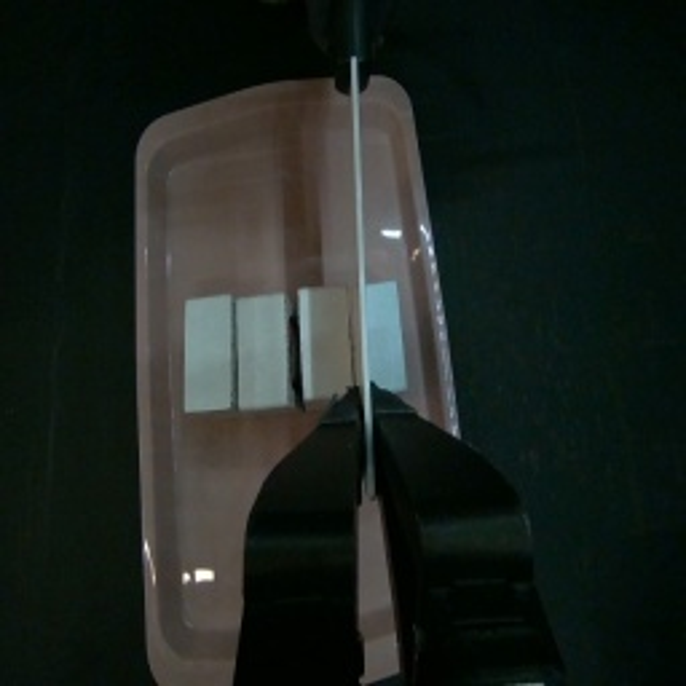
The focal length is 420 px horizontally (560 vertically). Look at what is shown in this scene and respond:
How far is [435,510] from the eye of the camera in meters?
0.078

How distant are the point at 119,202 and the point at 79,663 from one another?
18.6 cm

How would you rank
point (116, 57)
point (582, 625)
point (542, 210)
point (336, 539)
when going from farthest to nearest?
1. point (116, 57)
2. point (542, 210)
3. point (582, 625)
4. point (336, 539)

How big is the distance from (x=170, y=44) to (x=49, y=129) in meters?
0.086

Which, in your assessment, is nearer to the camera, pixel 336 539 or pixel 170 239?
pixel 336 539

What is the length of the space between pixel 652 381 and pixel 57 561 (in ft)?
1.010

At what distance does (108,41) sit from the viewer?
0.274 metres

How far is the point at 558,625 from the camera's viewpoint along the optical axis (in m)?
0.189

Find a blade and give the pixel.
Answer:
(363, 242)

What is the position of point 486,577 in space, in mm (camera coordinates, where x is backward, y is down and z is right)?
(-71, 30, 24)

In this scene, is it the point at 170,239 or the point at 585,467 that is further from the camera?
the point at 170,239

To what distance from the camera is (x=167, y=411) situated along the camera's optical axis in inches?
8.68

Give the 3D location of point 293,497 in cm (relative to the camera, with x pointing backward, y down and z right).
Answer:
(-7.8, 2.2, -1.0)

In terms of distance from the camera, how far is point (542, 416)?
0.679ft

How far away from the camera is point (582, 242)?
0.223 metres

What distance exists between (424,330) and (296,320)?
0.069 metres

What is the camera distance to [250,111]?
0.241m

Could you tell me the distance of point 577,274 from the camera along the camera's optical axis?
220 millimetres
